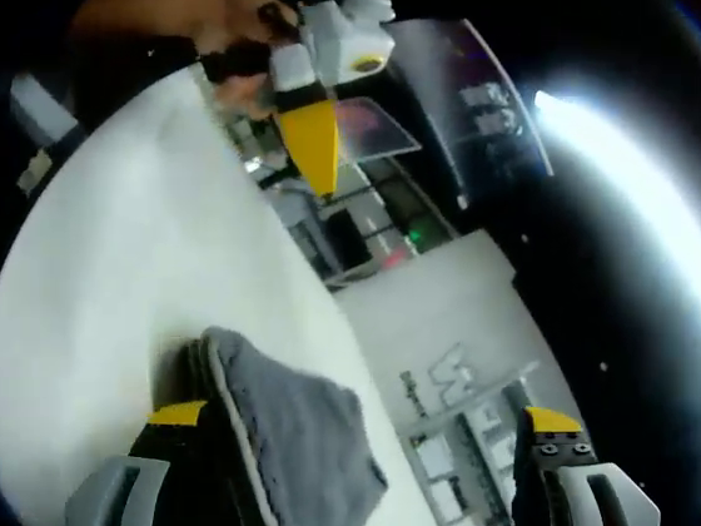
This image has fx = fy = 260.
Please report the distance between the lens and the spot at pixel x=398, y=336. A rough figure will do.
around 269 cm
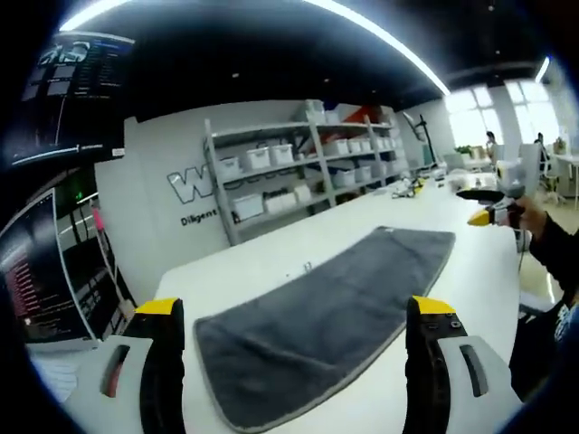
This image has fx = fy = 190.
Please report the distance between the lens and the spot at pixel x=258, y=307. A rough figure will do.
around 42 cm
